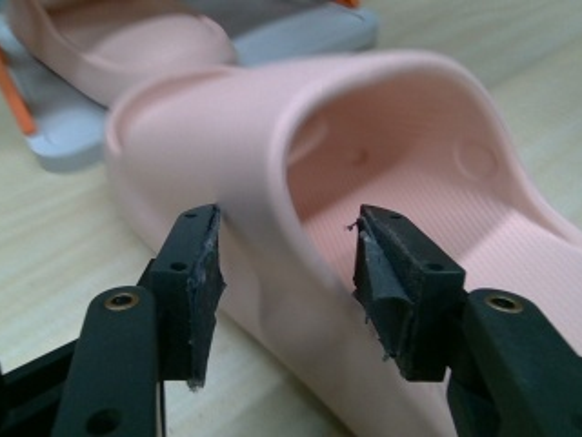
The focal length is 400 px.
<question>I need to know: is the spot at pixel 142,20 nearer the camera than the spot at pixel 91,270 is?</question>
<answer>No.</answer>
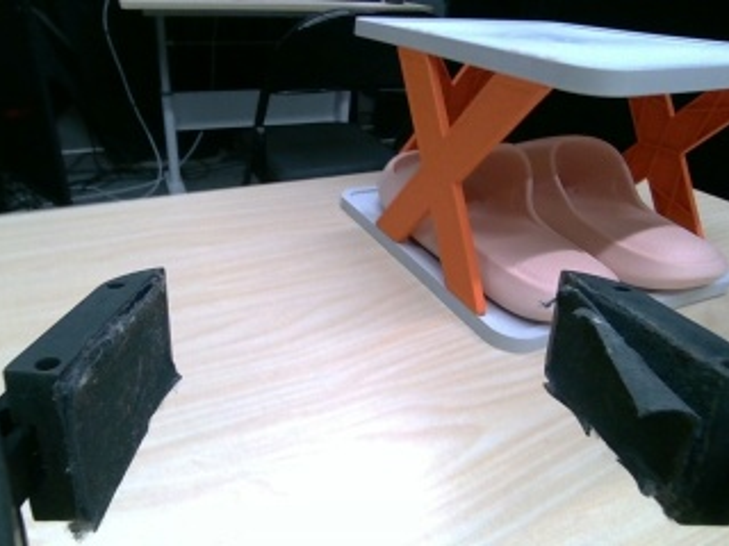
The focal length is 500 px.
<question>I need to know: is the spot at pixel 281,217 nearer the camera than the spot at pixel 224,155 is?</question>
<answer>Yes.</answer>
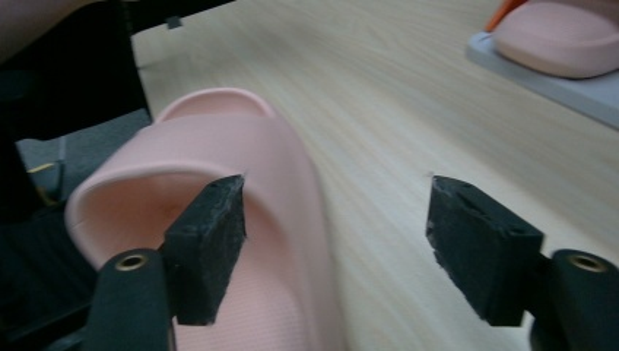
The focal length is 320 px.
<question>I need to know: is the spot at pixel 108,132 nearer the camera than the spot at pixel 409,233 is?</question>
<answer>No.</answer>
